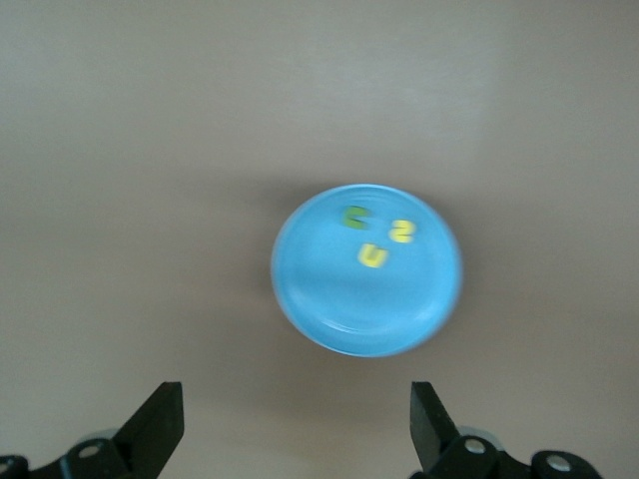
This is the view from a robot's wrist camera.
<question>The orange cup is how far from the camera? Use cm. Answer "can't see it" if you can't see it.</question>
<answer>can't see it</answer>
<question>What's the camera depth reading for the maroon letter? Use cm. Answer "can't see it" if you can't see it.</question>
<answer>can't see it</answer>
<question>At what distance from the camera does pixel 490,320 appear? Use cm.</question>
<answer>44.3 centimetres</answer>
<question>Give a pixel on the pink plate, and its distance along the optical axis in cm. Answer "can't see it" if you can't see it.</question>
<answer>can't see it</answer>
<question>Can you tell how far the blue plate is from the camera? Use cm. Answer "can't see it" if you can't see it.</question>
<answer>44.9 centimetres</answer>
<question>Where along the depth axis is pixel 401,398, counting from the camera? Use cm.</question>
<answer>48.2 centimetres</answer>
